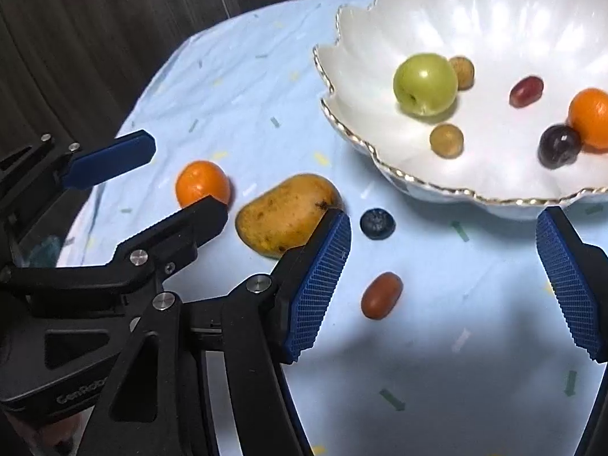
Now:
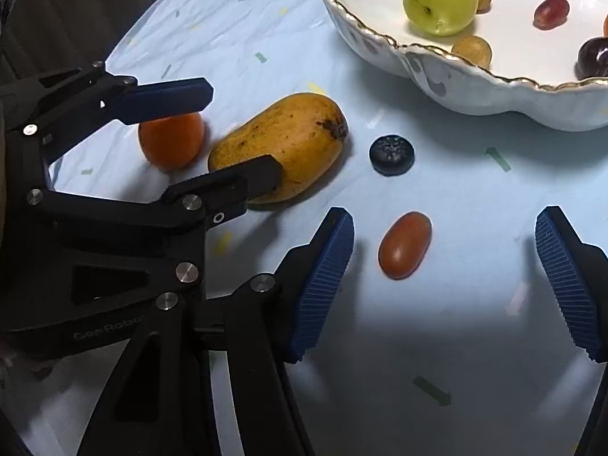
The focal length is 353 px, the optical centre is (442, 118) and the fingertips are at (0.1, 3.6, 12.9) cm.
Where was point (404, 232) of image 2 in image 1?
[381, 287]
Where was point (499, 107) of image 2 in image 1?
[454, 201]
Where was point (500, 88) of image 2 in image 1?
[448, 196]
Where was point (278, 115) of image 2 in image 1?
[287, 194]
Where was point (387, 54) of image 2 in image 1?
[370, 154]
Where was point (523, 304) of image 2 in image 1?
[464, 344]
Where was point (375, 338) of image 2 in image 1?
[354, 361]
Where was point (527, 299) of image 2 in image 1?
[469, 340]
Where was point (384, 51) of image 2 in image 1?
[367, 152]
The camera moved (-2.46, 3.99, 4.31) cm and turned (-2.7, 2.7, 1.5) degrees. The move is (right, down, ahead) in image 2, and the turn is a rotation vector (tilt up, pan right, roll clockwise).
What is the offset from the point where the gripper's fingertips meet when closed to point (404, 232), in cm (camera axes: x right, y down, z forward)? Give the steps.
In image 1: (381, 287)
Lens distortion: too large to triangulate
Depth by eye ≈ 13.6 cm
Right of the camera ≈ -1.5 cm
Down from the camera ≈ 4.6 cm
From the fingertips = (right, down, depth) − fingertips = (-1.5, 4.6, 13.6) − (0.1, 3.6, 12.9) = (-1.6, 1.0, 0.7) cm
Would the fingertips close on that exact spot? maybe
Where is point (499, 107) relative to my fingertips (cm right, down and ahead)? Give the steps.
In image 1: (454, 201)
Lens distortion: small
Corrected for the turn = (454, 201) rotated by (2.7, -2.7, -1.5) degrees = (439, 183)
Shift in y = 183 − 107 = 76 px
Pixels from centre = 183 − 118 = 65 px
Depth = (focal length × move down − pixels from centre × move ahead) / shift = (353 × 3.99 − 65 × 4.31) / 76 = (1408.47 − 280.15) / 76 = 1128.32 / 76 = 14.8 cm
Right of the camera = (x − centre x) × depth / focal length = (499 − 442) × 14.8 / 353 = 2.4 cm
Down from the camera = (y − centre y) × depth / focal length = (107 − 118) × 14.8 / 353 = -0.5 cm
From the fingertips = (right, down, depth) − fingertips = (2.4, -0.5, 14.8) − (0.1, 3.6, 12.9) = (2.3, -4.1, 1.9) cm
Would the fingertips close on that exact spot? no
